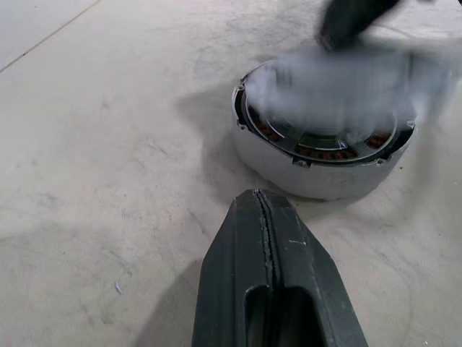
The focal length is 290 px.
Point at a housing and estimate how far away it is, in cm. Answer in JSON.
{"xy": [317, 177], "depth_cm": 11.2}
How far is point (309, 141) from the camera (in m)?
0.116
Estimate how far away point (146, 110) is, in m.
0.176
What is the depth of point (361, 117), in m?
0.115
